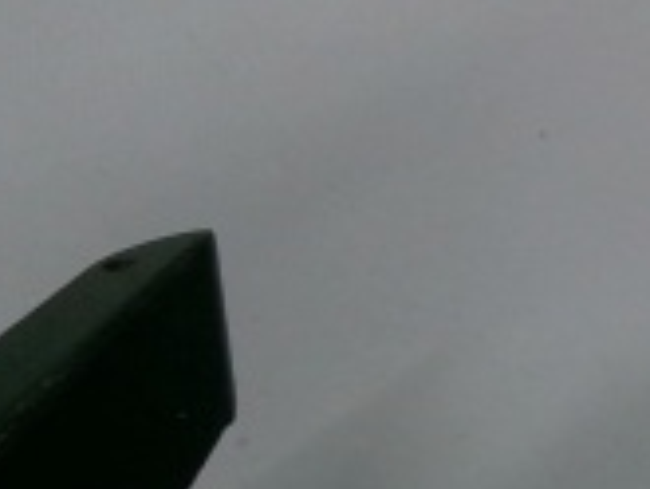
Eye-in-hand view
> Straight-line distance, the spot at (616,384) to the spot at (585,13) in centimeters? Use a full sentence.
The distance separating the spot at (616,384) and the spot at (585,13) is roughly 8.2 centimeters.
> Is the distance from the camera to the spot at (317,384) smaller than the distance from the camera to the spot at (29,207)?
yes
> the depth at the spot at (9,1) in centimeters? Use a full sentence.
From where the picture was taken, the spot at (9,1) is about 18.9 centimeters away.
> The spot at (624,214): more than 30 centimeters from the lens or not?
no
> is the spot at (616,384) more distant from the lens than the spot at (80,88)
no
